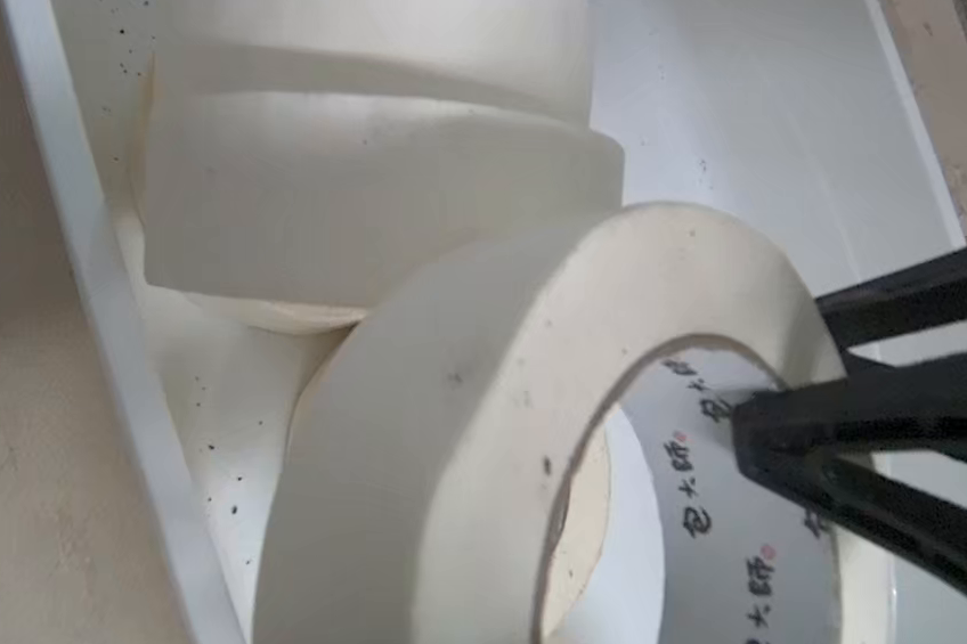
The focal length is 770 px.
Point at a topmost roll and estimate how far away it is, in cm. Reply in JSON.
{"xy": [305, 6], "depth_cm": 16.0}
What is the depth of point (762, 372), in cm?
12.8
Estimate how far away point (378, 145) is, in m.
0.158
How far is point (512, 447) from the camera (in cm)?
9.0
